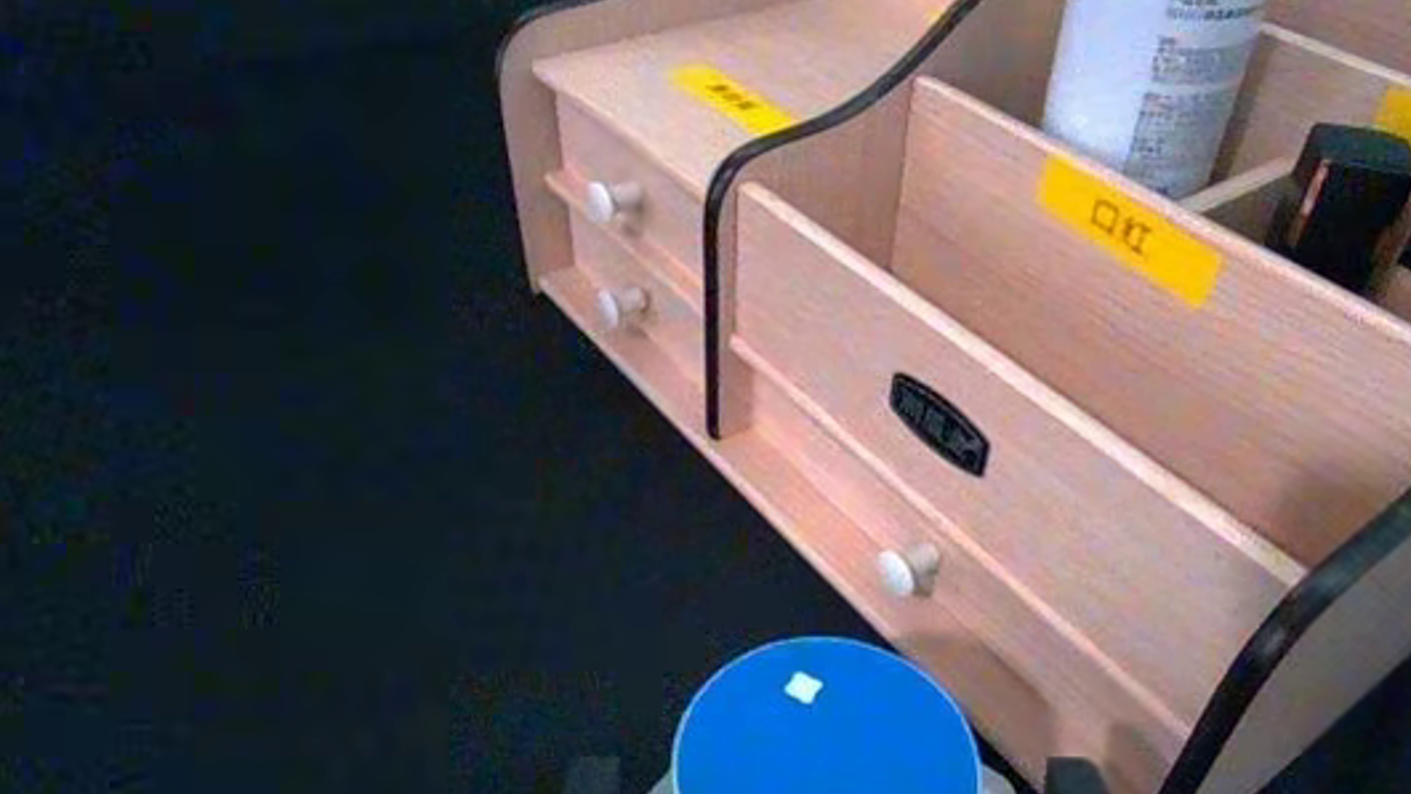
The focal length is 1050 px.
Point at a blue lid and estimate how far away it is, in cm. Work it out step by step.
Position in the image: (823, 758)
Opposite edges: (674, 774), (978, 774)
Size in the image = 978 − 674 = 304 px
Actual size ≈ 5.1 cm
Distance = focal length × actual size ÷ size in the image = 1050 × 5.1 ÷ 304 = 17.6 cm
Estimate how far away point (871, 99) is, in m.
0.272
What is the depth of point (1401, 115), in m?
0.235
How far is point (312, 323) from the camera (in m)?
0.363
